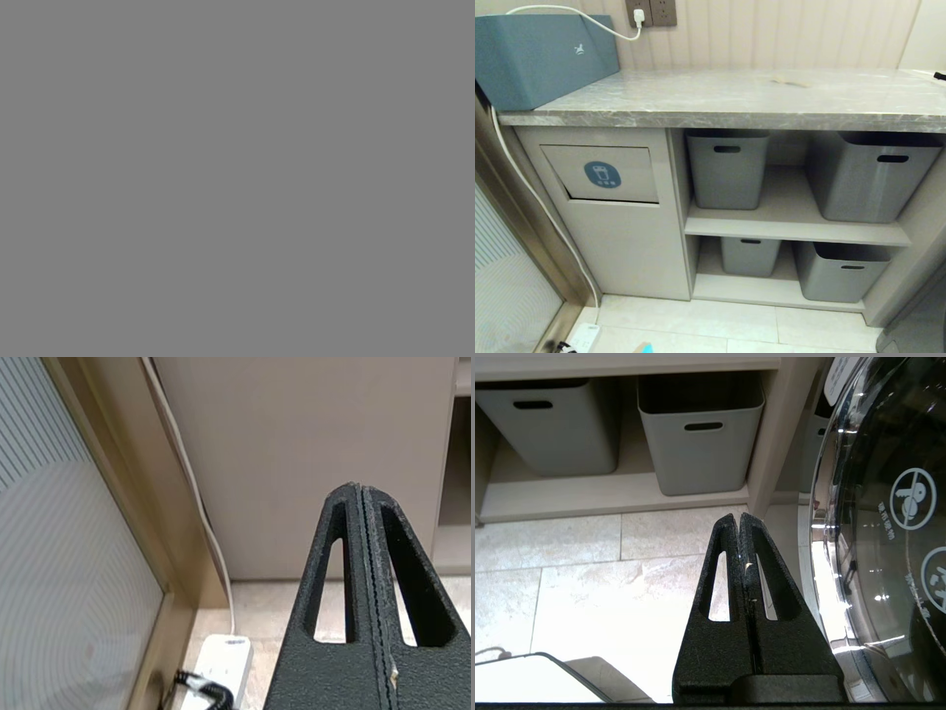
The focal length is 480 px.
closer to camera: the bin cabinet at 296,419 or the power strip at 233,665? Reply in plain English. -> The bin cabinet is the nearer one.
between the point at 229,590 and the point at 262,361 which is further from camera
Reply in plain English. -> Probably the point at 229,590.
Say whether the point at 409,360 is located less than 1000mm from the camera that shot this. -> Yep
Checking: how far is the point at 177,451 from my camera right now (mm)? Reply in plain English. -> About 728mm.
What's the distance to the point at 374,438 from the camera position (mm)? Reply in plain English. -> Approximately 701mm.
